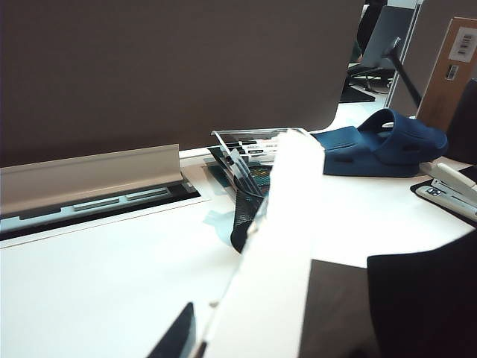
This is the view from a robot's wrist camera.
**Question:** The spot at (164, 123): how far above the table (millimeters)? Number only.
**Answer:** 82

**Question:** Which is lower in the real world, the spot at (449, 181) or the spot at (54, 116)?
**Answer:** spot at (449, 181)

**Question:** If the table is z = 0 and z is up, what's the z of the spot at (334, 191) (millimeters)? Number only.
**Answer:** 0

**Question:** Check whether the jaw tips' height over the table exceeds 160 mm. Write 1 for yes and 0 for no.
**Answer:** 1

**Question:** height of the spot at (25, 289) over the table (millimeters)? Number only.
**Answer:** 0

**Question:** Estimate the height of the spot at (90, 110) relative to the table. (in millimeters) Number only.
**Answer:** 117

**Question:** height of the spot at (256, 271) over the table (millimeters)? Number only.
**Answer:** 253

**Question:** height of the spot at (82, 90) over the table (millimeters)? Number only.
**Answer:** 150

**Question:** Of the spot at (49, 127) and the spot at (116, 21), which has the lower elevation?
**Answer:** spot at (49, 127)

